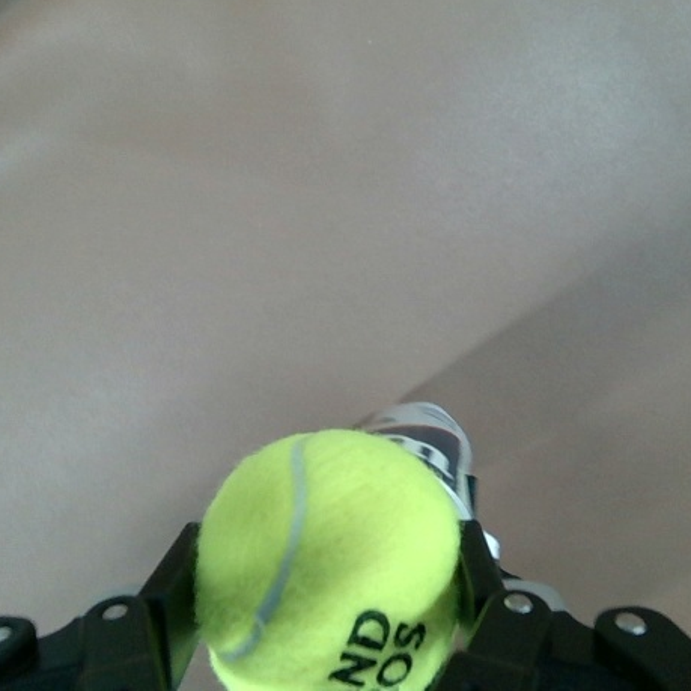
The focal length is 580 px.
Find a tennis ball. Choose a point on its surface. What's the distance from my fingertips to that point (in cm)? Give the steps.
Where the fingertips would meet: pixel (332, 544), depth ≈ 16.4 cm
Tennis ball: pixel (331, 533), depth ≈ 11.9 cm
Forward = object depth - fingertip depth = 11.9 - 16.4 = -4.5 cm
Right of the fingertips ≈ 0.3 cm
Down from the fingertips ≈ -1.8 cm
Distance = √(forward² + right² + down²) = √((-4.5)² + 0.3² + (-1.8)²) = 4.9 cm
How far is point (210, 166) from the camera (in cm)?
41.6
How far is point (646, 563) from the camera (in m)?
0.431
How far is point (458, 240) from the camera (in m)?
0.413
